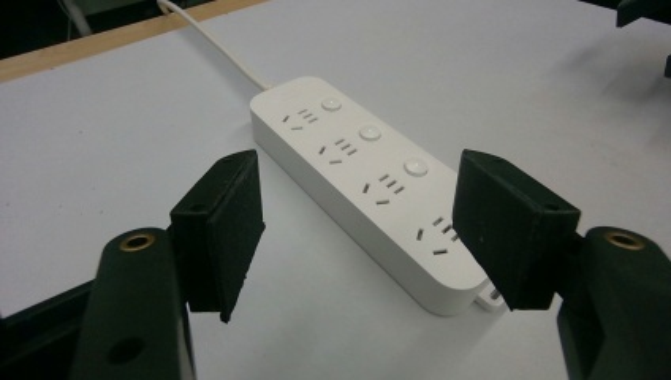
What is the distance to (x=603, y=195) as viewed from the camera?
24.7 cm

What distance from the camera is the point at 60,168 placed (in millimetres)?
254

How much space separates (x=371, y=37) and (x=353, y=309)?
33.1 centimetres

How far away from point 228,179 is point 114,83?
12.59 inches

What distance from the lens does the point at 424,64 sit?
0.368 m

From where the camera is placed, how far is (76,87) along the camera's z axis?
12.68 inches

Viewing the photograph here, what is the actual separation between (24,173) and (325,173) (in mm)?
225

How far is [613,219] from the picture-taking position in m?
0.233

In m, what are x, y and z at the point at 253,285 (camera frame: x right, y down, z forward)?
(-0.047, 0.055, 0.197)

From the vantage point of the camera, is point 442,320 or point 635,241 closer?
point 635,241

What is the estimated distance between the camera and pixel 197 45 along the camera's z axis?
15.02 inches

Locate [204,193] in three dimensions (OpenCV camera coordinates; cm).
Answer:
(-3.1, 0.1, 8.2)

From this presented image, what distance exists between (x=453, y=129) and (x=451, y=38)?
176 millimetres

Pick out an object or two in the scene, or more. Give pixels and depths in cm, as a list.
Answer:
- strip (372, 182): 20.9 cm

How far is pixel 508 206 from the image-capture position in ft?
0.276

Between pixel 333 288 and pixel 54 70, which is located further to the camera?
pixel 54 70

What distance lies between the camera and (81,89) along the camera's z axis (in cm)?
32.1

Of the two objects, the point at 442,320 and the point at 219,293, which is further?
the point at 442,320
